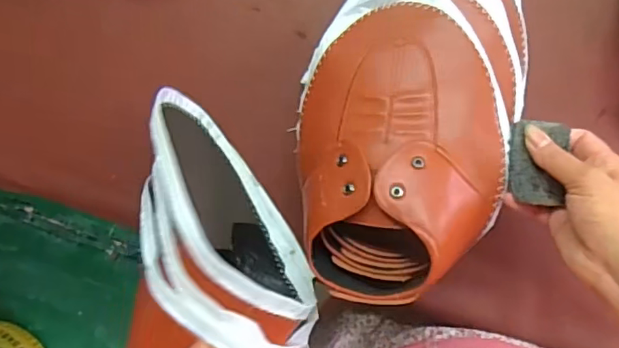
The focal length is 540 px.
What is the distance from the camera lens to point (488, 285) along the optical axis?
21.77 inches

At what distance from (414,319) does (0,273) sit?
1.334m

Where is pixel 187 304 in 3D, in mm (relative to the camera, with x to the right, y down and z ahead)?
(-83, 89, 375)

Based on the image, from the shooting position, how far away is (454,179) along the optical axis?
421mm

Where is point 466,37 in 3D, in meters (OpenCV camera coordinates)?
(0.129, -0.112, 0.440)

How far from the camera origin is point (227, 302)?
0.376 m

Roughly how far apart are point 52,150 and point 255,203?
27.6 cm

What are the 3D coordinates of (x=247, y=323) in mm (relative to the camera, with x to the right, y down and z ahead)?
(-43, 104, 381)

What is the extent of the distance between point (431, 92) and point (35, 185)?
500mm

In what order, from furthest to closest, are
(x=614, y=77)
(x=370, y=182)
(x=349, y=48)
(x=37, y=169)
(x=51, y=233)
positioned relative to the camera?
(x=51, y=233)
(x=37, y=169)
(x=614, y=77)
(x=349, y=48)
(x=370, y=182)

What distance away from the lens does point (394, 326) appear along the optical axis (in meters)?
0.603

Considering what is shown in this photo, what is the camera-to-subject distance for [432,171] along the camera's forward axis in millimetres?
418

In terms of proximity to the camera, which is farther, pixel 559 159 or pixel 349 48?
pixel 349 48

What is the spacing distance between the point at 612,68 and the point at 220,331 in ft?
1.438

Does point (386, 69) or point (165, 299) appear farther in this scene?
point (386, 69)

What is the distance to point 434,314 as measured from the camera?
22.69 inches

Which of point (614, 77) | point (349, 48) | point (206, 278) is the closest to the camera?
point (206, 278)

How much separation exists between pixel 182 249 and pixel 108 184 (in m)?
0.337

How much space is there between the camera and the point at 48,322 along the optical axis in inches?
60.51

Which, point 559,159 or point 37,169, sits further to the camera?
point 37,169

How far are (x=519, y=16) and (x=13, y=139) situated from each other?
1.920 feet

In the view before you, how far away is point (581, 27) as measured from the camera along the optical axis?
1.734 feet

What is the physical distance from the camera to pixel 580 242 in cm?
38.5
